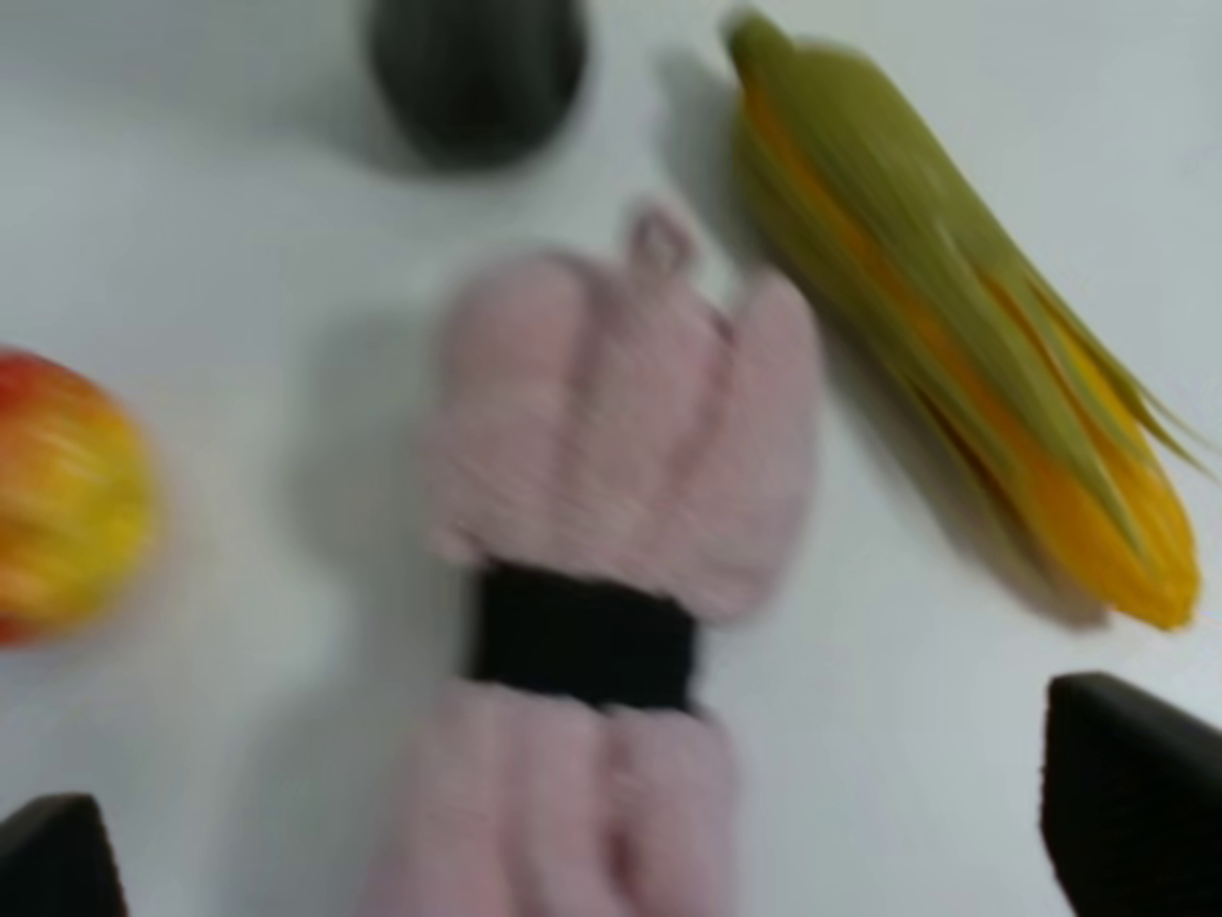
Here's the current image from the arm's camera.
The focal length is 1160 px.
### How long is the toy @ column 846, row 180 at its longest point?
about 18 centimetres

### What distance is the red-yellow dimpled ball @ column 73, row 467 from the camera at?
about 26 centimetres

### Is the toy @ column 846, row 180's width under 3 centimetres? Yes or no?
no

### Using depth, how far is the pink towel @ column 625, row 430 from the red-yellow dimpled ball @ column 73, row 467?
about 12 centimetres

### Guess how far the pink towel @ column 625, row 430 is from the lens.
about 26 centimetres

